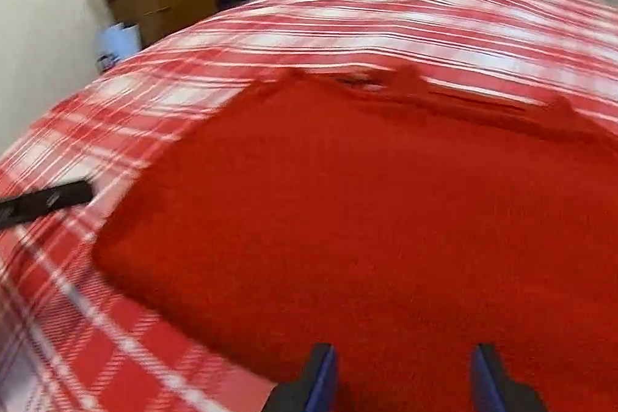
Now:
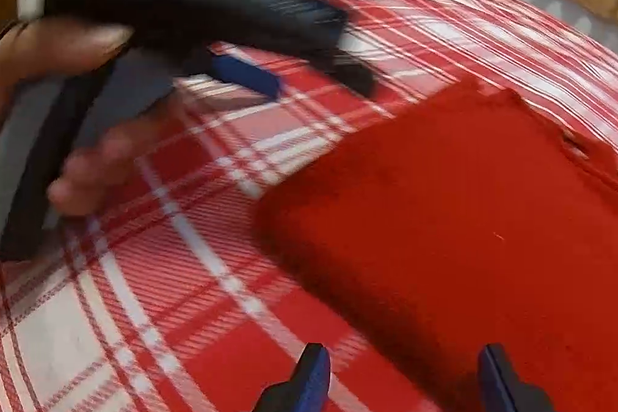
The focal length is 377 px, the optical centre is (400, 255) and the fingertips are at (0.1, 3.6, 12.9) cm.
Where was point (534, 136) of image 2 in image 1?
[319, 98]
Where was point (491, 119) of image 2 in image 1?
[272, 103]
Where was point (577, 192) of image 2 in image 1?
[378, 130]
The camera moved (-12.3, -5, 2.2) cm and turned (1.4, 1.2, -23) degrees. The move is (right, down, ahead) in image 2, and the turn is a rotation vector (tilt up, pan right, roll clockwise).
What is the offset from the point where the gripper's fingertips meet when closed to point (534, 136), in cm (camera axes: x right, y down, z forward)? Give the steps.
Same point in image 1: (319, 98)
Lens distortion: too large to triangulate
Estimated depth ≈ 26.1 cm
Right of the camera ≈ 10.1 cm
Down from the camera ≈ -8.9 cm
Offset = (right, down, depth) - fingertips = (10.1, -8.9, 26.1) - (0.1, 3.6, 12.9) = (10.0, -12.5, 13.2) cm
Is that point where the fingertips would close? no
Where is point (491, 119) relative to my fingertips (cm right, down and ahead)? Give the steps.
Same point in image 1: (272, 103)
Lens distortion: too large to triangulate
Estimated depth ≈ 25.0 cm
Right of the camera ≈ 6.5 cm
Down from the camera ≈ -9.6 cm
Offset = (right, down, depth) - fingertips = (6.5, -9.6, 25.0) - (0.1, 3.6, 12.9) = (6.4, -13.2, 12.1) cm
Is that point where the fingertips would close? no
